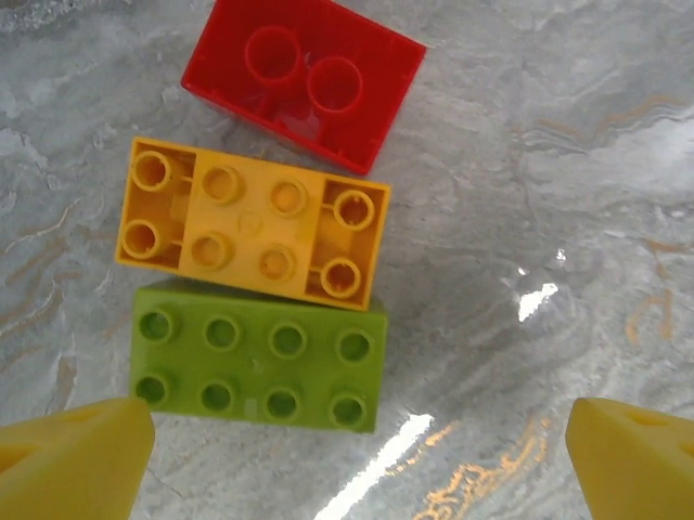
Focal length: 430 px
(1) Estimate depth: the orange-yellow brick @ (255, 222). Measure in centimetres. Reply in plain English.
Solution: The camera sees the orange-yellow brick @ (255, 222) at a depth of 10.2 centimetres.
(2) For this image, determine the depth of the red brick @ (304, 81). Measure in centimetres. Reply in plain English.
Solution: From where the picture was taken, the red brick @ (304, 81) is about 9.9 centimetres away.
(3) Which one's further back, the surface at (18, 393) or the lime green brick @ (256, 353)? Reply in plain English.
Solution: From the camera's viewpoint, the farther of the surface at (18, 393) and the lime green brick @ (256, 353) is the surface at (18, 393).
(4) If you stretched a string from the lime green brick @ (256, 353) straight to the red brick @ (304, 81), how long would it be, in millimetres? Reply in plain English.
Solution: The actual distance between the lime green brick @ (256, 353) and the red brick @ (304, 81) is close to 66 millimetres.
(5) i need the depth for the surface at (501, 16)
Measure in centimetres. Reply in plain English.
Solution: Seen from the camera, the surface at (501, 16) lies at a depth of 11.7 centimetres.
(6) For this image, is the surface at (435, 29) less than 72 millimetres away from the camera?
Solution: No.
